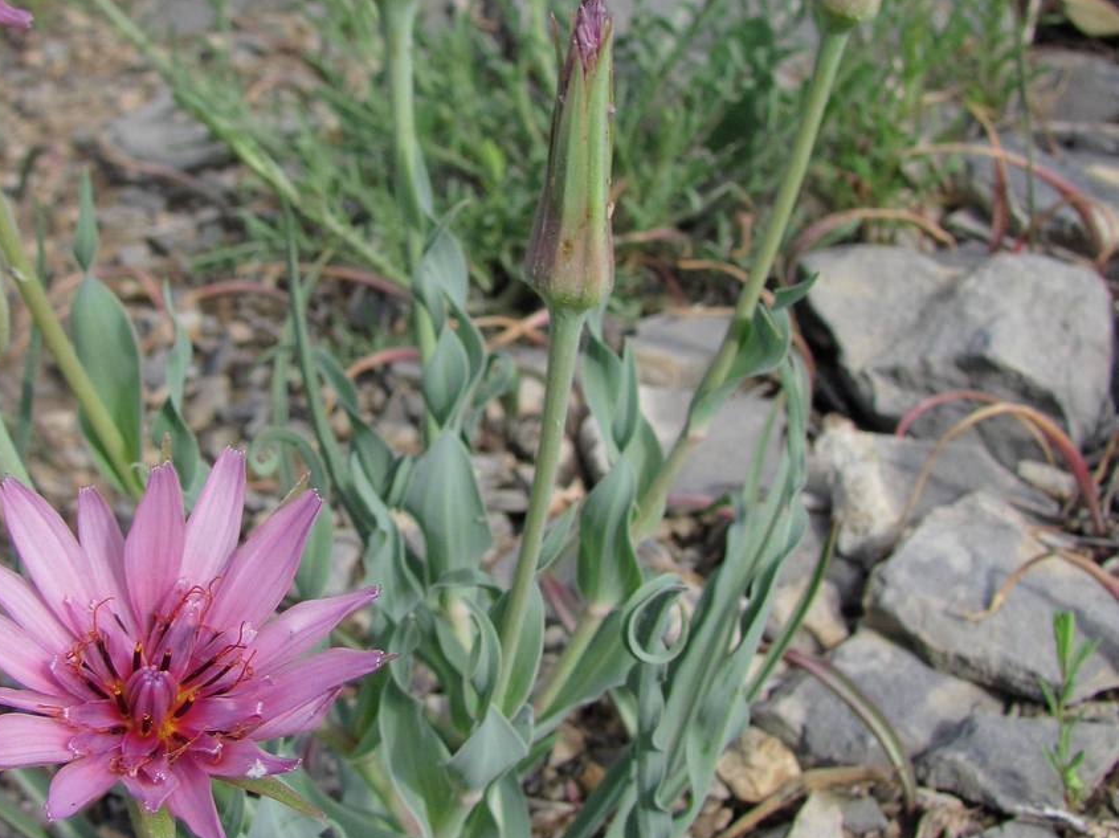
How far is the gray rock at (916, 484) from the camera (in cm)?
29.6
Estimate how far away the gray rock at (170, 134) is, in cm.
43.0
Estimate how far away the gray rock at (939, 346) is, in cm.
31.2
